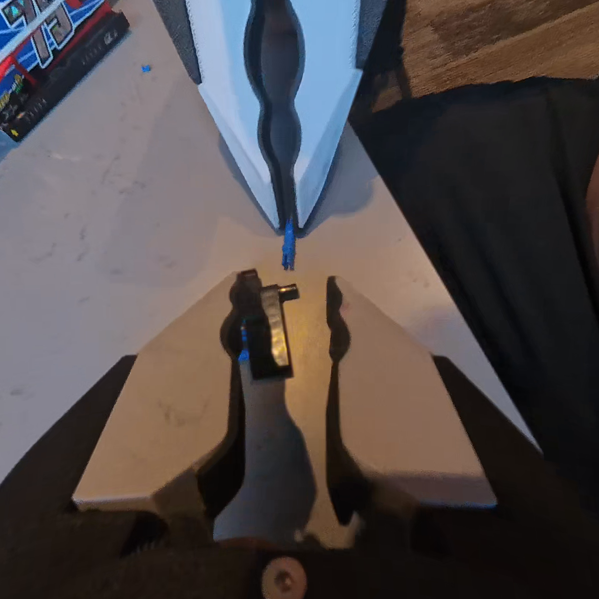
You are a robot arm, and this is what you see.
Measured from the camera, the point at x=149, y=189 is 0.195 m away.
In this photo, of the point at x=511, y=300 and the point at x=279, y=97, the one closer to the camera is the point at x=279, y=97.
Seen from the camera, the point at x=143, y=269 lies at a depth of 0.181 m.
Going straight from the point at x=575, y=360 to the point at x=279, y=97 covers 0.232 m.
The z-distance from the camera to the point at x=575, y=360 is 0.239 m.
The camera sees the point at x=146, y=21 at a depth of 0.235 m.
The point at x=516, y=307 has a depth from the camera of 0.254 m.
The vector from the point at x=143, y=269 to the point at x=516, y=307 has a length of 0.228 m.
